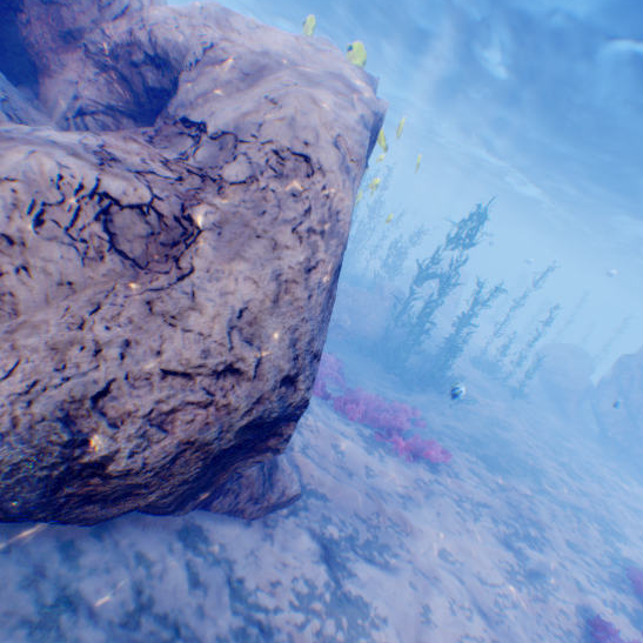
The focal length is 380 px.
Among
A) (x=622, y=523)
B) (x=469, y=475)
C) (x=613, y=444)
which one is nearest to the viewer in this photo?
(x=469, y=475)

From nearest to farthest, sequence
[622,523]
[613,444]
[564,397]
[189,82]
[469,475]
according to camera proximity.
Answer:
1. [189,82]
2. [469,475]
3. [622,523]
4. [613,444]
5. [564,397]

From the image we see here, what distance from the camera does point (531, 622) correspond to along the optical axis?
22.7 ft

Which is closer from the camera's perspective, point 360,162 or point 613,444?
point 360,162

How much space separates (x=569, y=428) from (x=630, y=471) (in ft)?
11.1

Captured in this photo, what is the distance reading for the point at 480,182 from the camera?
39.3 metres

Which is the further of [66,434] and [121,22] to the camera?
[121,22]

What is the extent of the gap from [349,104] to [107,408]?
4.27 metres

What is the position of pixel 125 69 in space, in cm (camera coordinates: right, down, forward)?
(-266, -341, 527)

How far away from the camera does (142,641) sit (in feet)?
11.0

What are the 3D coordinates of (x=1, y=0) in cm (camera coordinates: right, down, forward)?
(-383, -385, 474)

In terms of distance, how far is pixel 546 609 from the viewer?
7402 millimetres

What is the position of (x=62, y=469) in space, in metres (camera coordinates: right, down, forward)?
(-2.04, 1.18, 3.07)

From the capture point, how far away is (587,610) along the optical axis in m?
7.96

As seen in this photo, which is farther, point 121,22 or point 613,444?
point 613,444

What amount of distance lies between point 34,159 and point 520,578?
34.8ft

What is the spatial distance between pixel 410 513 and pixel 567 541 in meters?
5.68

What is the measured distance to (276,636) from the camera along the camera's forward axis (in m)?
4.52

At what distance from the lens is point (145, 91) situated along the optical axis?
5.40 metres

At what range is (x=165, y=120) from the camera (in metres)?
4.85

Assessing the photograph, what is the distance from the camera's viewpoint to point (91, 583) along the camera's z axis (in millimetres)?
3352

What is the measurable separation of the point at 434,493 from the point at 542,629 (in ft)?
10.1

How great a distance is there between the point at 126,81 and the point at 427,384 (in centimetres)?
1592
